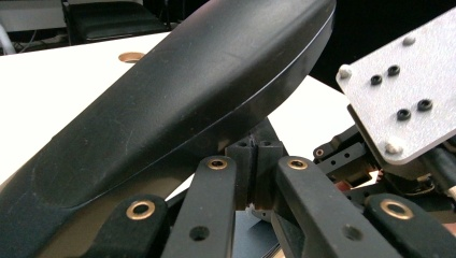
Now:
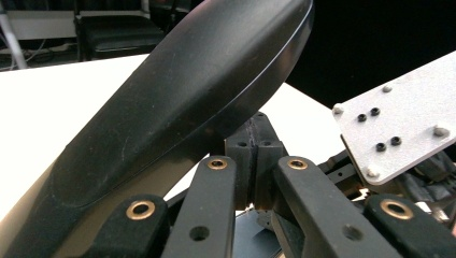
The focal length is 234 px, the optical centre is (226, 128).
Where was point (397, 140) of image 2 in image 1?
[426, 104]
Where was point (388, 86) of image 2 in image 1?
[411, 37]
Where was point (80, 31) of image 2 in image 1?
[68, 19]
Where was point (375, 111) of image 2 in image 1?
[394, 70]
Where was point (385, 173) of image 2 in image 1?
[411, 148]
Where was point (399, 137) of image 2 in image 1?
[429, 99]
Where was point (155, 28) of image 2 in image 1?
[148, 14]
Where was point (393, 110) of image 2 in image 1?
[418, 66]
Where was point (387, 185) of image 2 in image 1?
[412, 164]
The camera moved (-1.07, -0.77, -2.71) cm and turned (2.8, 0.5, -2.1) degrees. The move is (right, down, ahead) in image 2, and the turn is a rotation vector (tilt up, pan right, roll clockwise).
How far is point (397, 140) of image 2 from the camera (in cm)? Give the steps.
Same point in image 1: (426, 104)
Lens distortion: small
Corrected for the turn = (426, 104) rotated by (-2.8, -0.5, 2.1) degrees = (422, 123)
Disparity in x = 422 - 397 = 25 px
Pixels from centre = 422 - 226 = 196 px
Depth = (focal length * move right - pixels from centre * move ahead) / disparity = (234 * (-1.07) - 196 * (-2.71)) / 25 = (-250.38 - (-531.16)) / 25 = 280.78 / 25 = 11.2 cm
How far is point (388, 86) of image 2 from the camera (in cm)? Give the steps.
Same point in image 1: (411, 37)
Lens distortion: small
Corrected for the turn = (411, 37) rotated by (-2.8, -0.5, 2.1) degrees = (408, 57)
Disparity in y = 57 - 86 = -29 px
Pixels from centre = 57 - 128 = -71 px
Depth = (focal length * move down - pixels from centre * move ahead) / disparity = (234 * (-0.77) - (-71) * (-2.71)) / (-29) = (-180.18 - 192.41) / (-29) = -372.59 / (-29) = 12.8 cm
